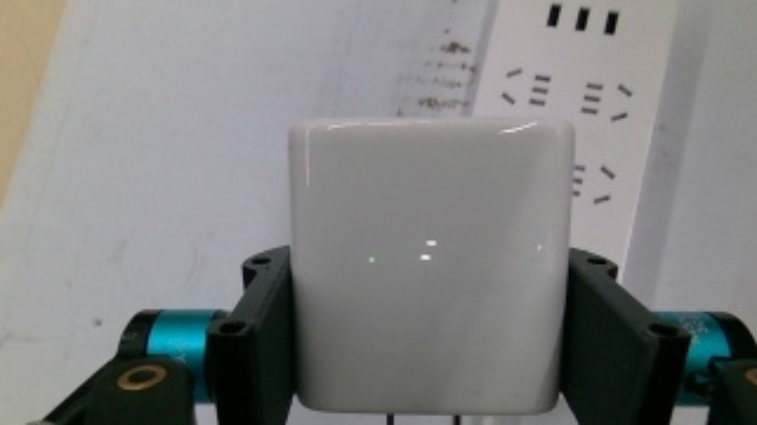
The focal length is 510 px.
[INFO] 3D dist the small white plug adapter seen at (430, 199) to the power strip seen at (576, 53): 9 inches
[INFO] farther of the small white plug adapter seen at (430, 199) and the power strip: the power strip
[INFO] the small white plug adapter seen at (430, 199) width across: 2 inches
